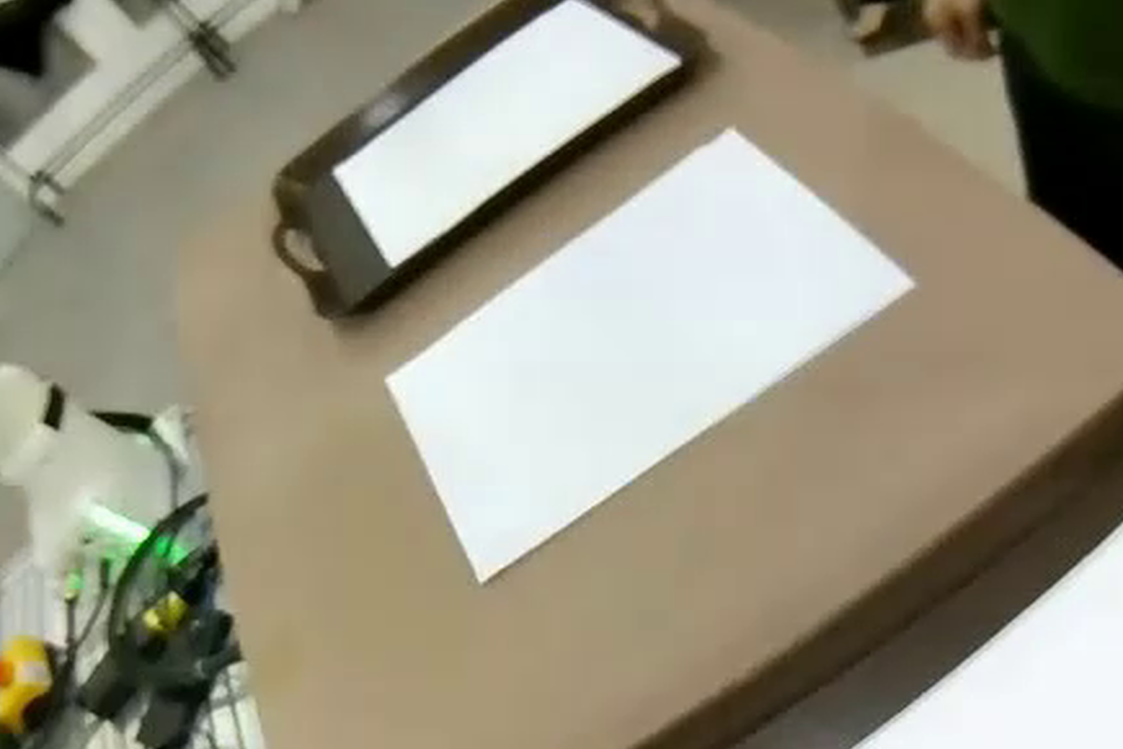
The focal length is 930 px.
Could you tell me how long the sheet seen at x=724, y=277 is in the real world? 31.8 centimeters
